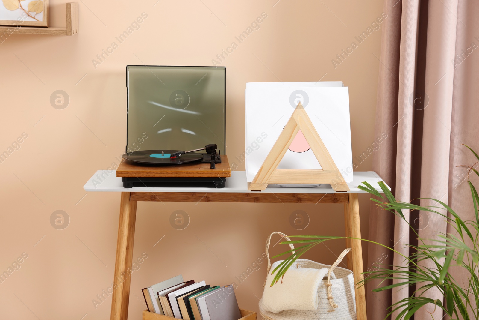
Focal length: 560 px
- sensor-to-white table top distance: 5.6 feet
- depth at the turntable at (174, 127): 6.5 feet
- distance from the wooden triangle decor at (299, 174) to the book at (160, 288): 2.0 feet
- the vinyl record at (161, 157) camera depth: 5.7 feet
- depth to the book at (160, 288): 6.1 feet
